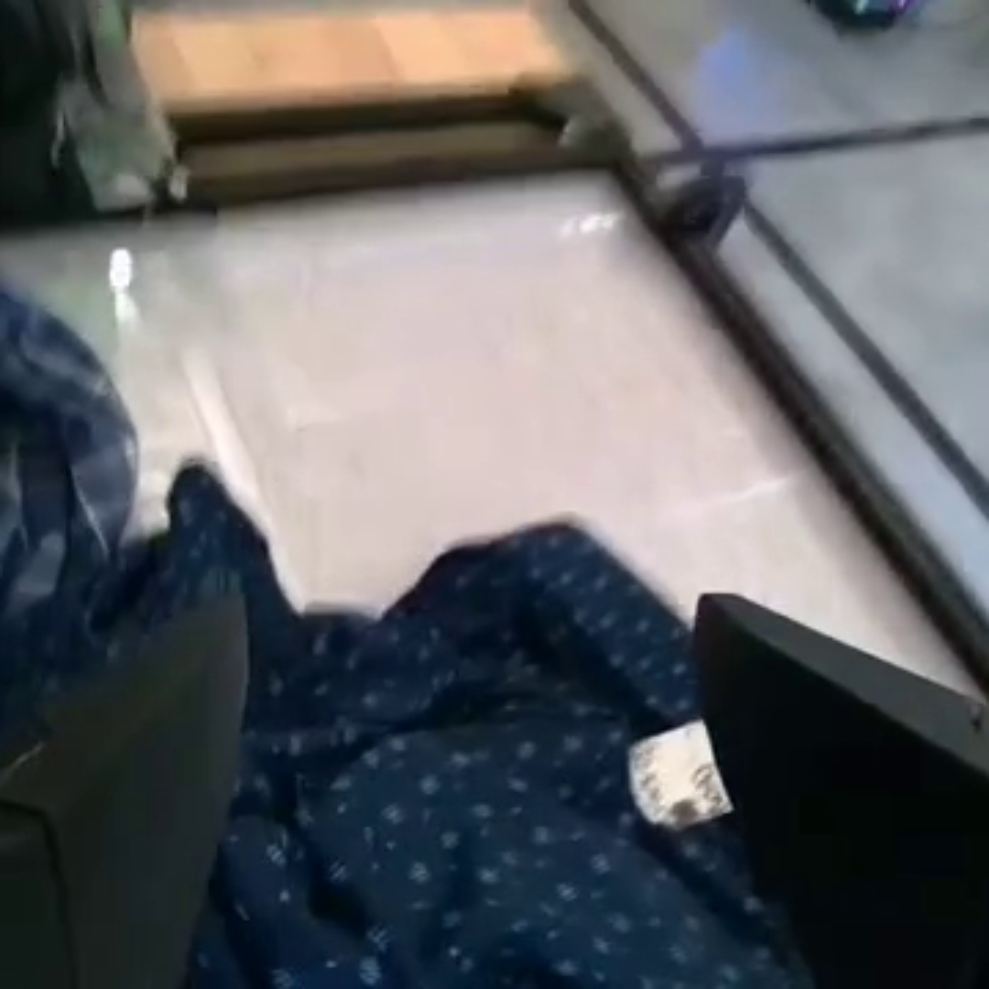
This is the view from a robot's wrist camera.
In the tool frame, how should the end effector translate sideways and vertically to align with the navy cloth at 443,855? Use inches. 0.3 to the right; 6.2 down
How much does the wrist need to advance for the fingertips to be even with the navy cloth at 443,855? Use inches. 5.4
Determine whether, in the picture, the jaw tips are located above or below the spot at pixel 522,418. below
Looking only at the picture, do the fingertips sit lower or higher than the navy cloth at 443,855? higher
